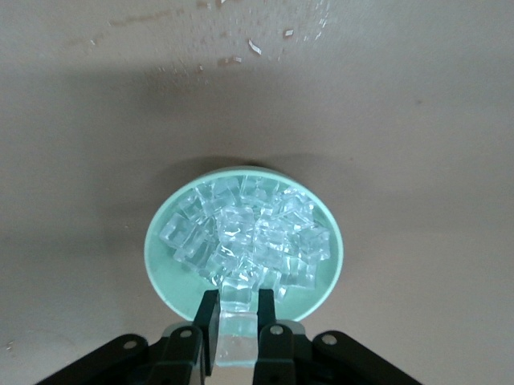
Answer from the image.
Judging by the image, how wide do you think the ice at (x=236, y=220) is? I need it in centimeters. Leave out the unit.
2.6
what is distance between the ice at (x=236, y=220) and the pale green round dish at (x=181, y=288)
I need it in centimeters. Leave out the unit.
6.7
